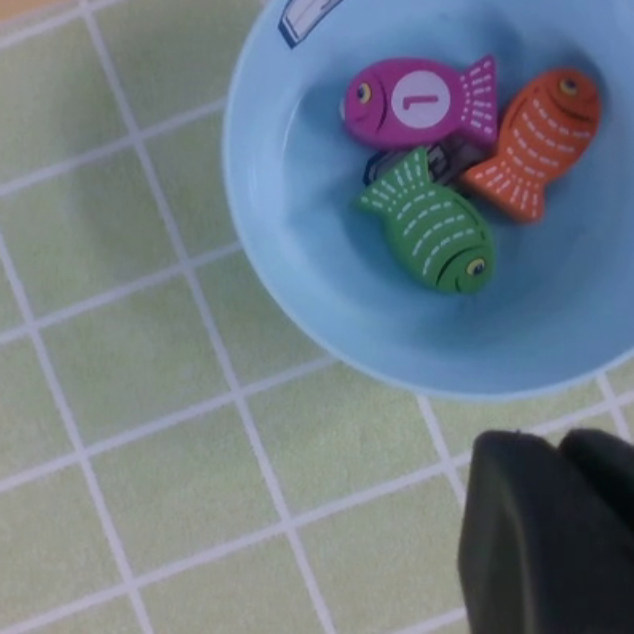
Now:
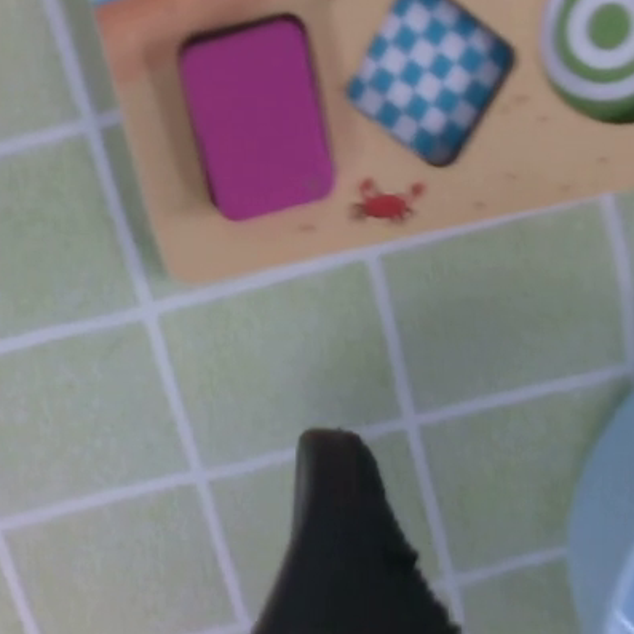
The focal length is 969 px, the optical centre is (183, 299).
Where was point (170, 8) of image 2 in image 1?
out of view
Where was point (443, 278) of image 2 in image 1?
[137, 19]
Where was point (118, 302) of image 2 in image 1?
out of view
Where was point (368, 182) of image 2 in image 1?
out of view
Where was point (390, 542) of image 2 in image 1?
on the gripper
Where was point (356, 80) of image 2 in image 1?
out of view
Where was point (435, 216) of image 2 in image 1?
out of view
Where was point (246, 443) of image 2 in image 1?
[13, 166]
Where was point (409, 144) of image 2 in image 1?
out of view
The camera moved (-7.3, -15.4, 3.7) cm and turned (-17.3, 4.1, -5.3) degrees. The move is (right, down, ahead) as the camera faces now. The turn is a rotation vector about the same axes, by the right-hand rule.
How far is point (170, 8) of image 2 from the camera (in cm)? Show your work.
Match in image 1: out of view, so can't triangulate
Depth by eye ≈ 18.1 cm
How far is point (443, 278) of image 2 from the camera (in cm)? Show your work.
Match in image 1: (137, 19)
Lens distortion: small
With the camera's turn undone = (137, 19) rotated by (17.3, -4.1, 5.3) degrees = (100, -350)
Disparity in y = -350 - 278 = -628 px
Pixels from centre = -350 - 299 = -649 px
Depth = (focal length × move down - pixels from centre × move ahead) / disparity = (969 × (-15.4) - (-649) × 3.7) / (-628) = (-14922.6 - (-2401.3)) / (-628) = -12521.3 / (-628) = 19.9 cm
